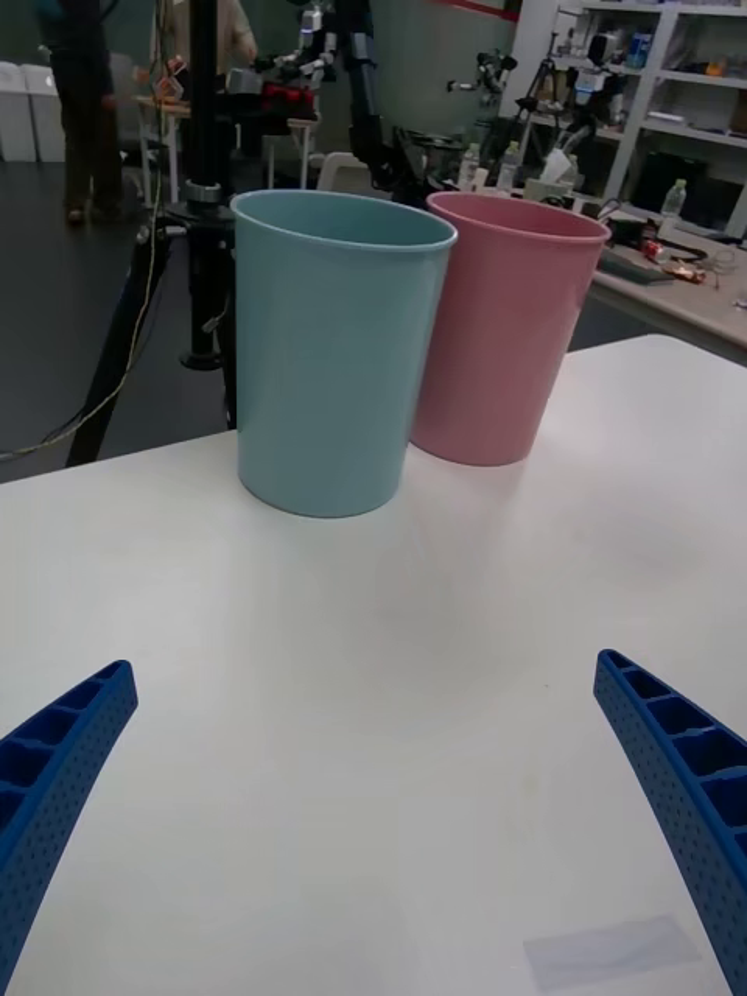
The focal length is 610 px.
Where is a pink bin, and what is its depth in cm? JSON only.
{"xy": [512, 291], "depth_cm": 50.1}
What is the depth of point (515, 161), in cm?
271.8
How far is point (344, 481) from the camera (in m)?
0.491
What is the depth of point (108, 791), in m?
0.301
